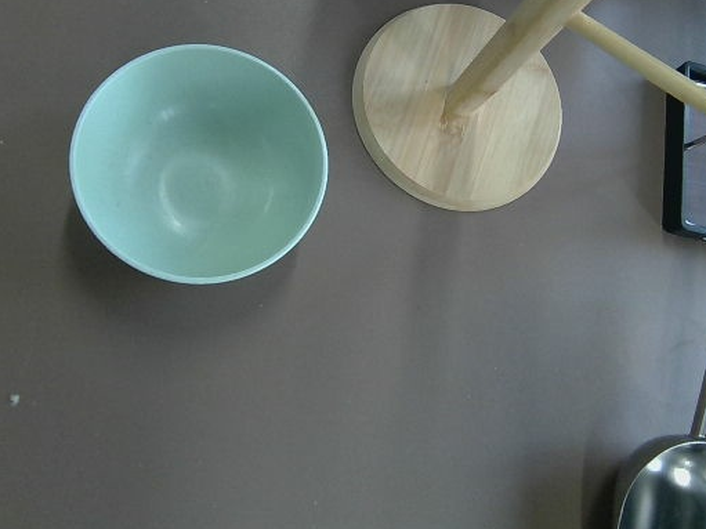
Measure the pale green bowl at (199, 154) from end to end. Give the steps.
True size ≈ 13.3 cm
Edge pixels: (69, 163), (326, 163)
Size in the image = 326 − 69 = 257 px
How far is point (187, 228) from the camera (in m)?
0.375
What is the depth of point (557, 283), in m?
0.428
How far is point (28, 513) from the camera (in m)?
0.333
